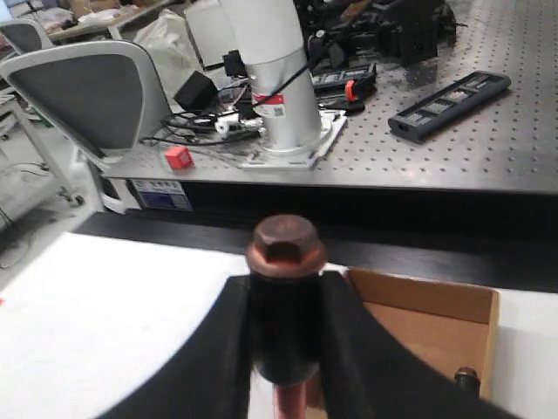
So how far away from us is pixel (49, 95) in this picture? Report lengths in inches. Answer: 47.6 inches
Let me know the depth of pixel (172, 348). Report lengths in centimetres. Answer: 49.5 centimetres
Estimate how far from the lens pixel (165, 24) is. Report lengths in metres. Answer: 3.228 metres
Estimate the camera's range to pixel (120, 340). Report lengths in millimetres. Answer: 528 millimetres
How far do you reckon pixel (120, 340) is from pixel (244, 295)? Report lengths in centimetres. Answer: 48.2 centimetres
